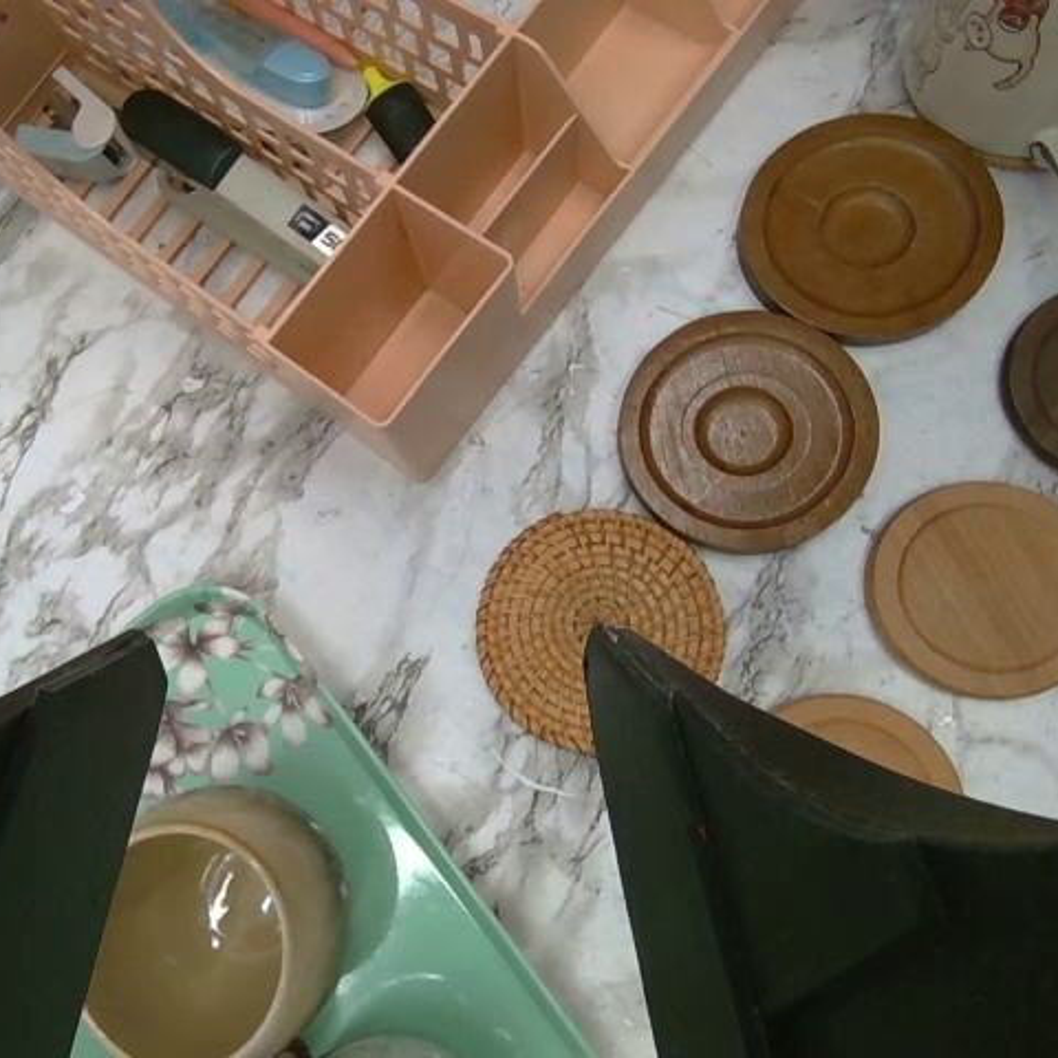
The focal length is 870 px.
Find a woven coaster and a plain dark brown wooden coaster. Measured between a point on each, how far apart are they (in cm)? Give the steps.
Woven coaster: pixel (594, 567), depth ≈ 38.4 cm
Plain dark brown wooden coaster: pixel (873, 214), depth ≈ 38.7 cm
Gap across the image ≈ 20.4 cm
Depth gap = 38.7 − 38.4 = 0.3 cm
Distance = √(gap across the image² + depth gap²) = √(20.4² + 0.3²) = 20.4 cm
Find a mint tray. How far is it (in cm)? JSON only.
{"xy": [433, 970], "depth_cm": 36.5}
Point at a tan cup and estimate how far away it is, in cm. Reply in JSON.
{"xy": [221, 942], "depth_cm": 37.1}
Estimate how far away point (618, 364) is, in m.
0.403
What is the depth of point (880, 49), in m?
0.407
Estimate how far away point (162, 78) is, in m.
0.416
